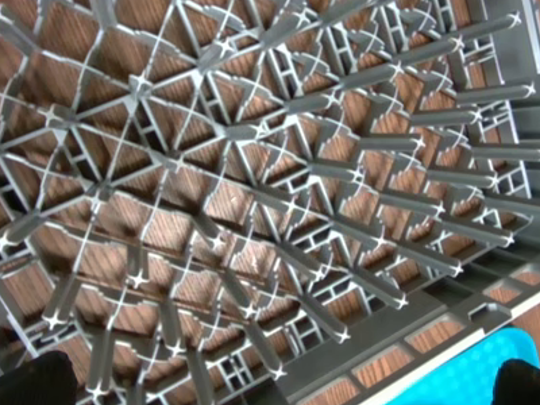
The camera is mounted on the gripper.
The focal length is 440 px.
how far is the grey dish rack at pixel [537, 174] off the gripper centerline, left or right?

Roughly 24 cm to the right for the grey dish rack at pixel [537, 174].

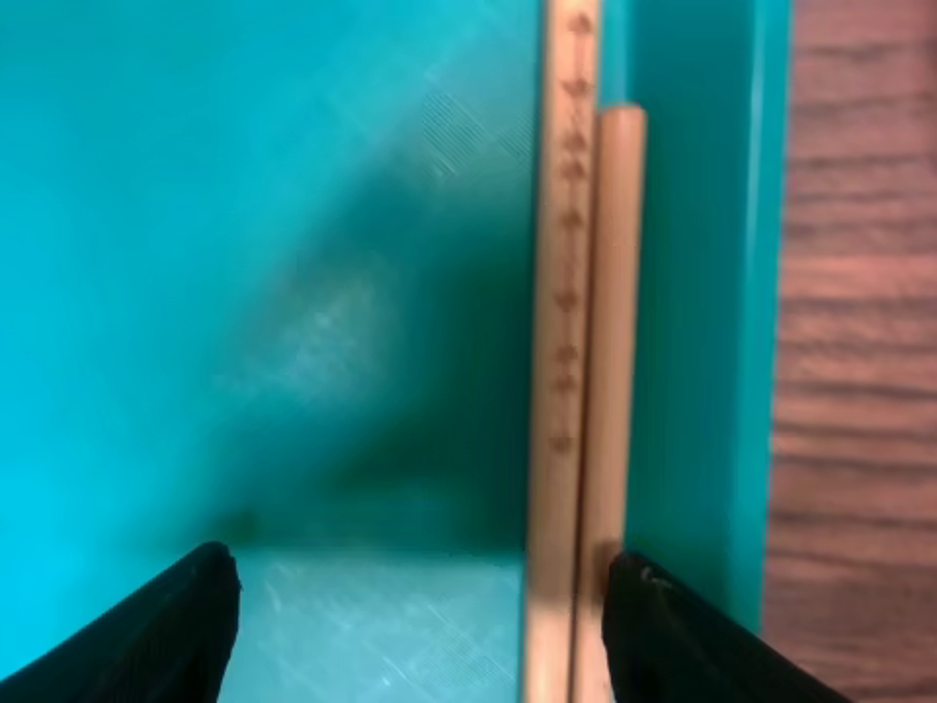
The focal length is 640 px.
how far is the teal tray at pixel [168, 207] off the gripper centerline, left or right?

Roughly 4 cm to the left for the teal tray at pixel [168, 207].

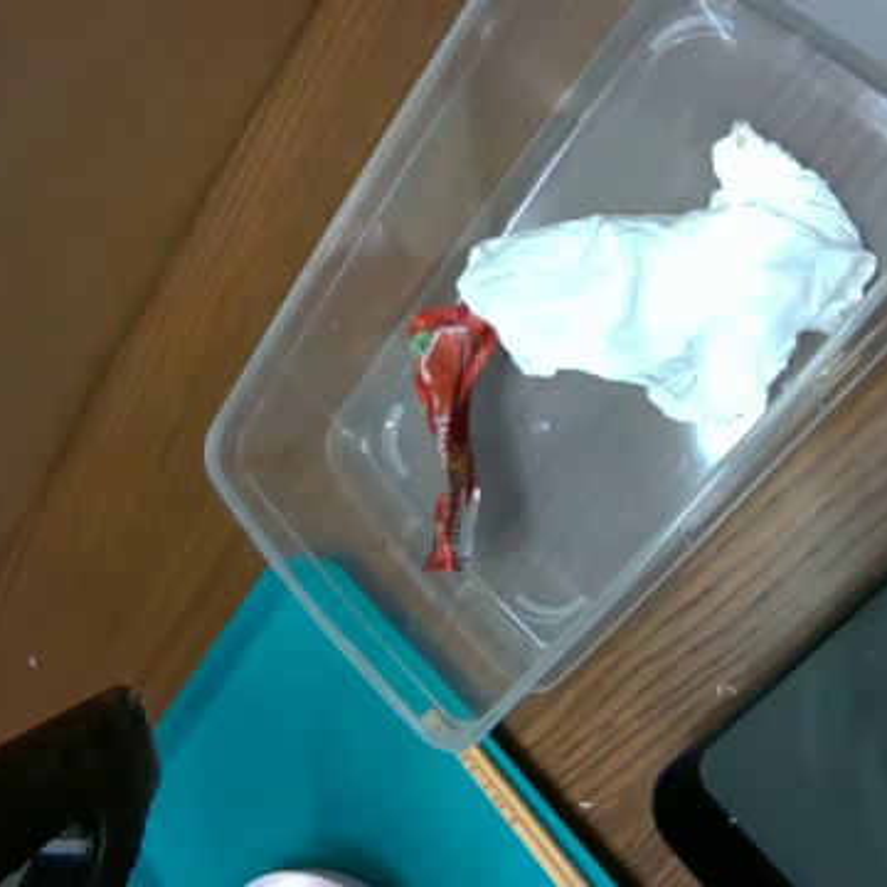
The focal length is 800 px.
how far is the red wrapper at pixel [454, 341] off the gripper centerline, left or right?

Roughly 4 cm to the left for the red wrapper at pixel [454, 341].

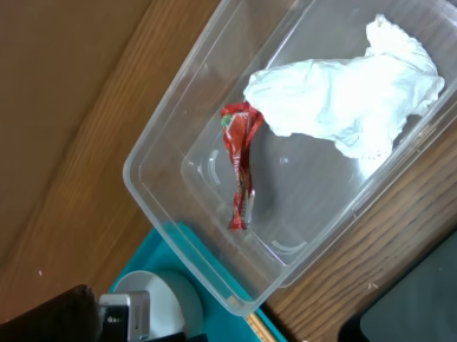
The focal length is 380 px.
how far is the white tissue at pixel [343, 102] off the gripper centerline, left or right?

Roughly 5 cm to the right for the white tissue at pixel [343, 102].

